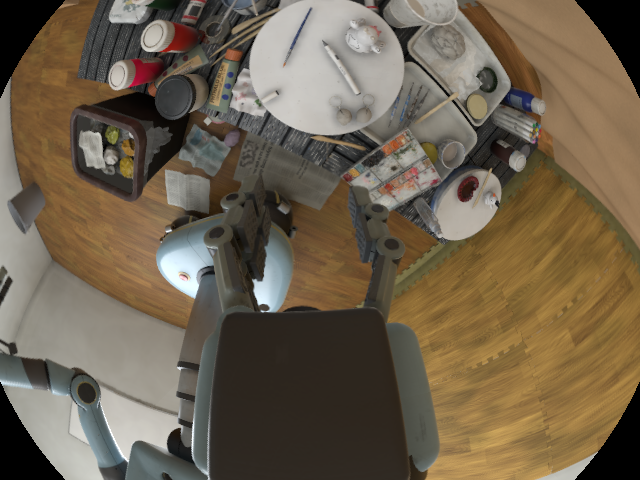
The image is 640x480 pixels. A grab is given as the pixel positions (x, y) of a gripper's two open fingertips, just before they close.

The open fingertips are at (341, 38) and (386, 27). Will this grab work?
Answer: Yes

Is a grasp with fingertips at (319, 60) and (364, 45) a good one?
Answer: No

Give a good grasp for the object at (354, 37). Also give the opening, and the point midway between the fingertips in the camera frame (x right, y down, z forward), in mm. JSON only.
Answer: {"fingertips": [[344, 19], [380, 57]], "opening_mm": 90, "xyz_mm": [70, -326, 224]}

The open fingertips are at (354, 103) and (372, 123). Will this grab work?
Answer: Yes

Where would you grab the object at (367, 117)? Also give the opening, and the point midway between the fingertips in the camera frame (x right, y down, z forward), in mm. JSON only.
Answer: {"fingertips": [[355, 104], [370, 123]], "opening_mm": 49, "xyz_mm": [84, -245, 355]}

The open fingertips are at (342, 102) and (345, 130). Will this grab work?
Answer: Yes

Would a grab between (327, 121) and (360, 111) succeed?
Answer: No

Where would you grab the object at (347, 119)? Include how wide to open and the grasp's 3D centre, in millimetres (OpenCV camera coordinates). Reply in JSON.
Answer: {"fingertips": [[334, 131], [351, 101]], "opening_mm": 71, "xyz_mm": [44, -239, 358]}

